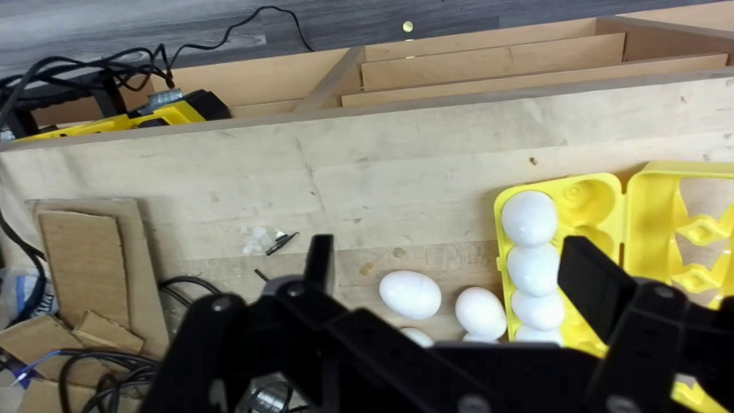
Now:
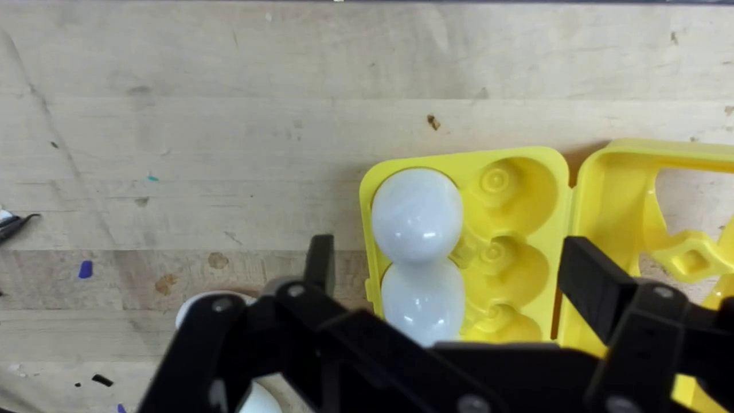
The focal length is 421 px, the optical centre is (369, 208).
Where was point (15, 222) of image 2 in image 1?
[285, 237]
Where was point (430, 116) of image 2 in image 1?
[531, 157]
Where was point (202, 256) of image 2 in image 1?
[389, 250]
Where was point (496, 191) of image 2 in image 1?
[575, 198]
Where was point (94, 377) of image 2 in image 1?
hidden
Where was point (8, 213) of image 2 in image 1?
[282, 233]
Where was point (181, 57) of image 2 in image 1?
[387, 140]
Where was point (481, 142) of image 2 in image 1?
[564, 169]
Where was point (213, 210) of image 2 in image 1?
[398, 222]
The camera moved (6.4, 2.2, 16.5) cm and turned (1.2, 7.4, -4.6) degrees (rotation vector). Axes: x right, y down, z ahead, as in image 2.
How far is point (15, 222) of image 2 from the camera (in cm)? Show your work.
In image 1: (285, 237)
Lens distortion: small
Corrected for the turn = (285, 237) rotated by (-1.2, -7.4, 4.6) degrees = (224, 238)
Shift in x = 224 − 15 = 209 px
Pixels from centre = 224 − 369 = -145 px
Depth = (focal length × move right − pixels from centre × move ahead) ÷ shift = (421 × 6.4 − (-145) × 16.5) ÷ 209 = (2694.4 − (-2392.5)) ÷ 209 = 5086.9 ÷ 209 = 24.3 cm
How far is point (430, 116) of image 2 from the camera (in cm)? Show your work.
In image 1: (531, 157)
Lens distortion: small
Corrected for the turn = (531, 157) rotated by (-1.2, -7.4, 4.6) degrees = (474, 178)
Shift in y = 178 − 116 = 62 px
Pixels from centre = 178 − 208 = -30 px
Depth = (focal length × move down − pixels from centre × move ahead) ÷ shift = (421 × 2.2 − (-30) × 16.5) ÷ 62 = (926.2 − (-495)) ÷ 62 = 1421.2 ÷ 62 = 22.9 cm
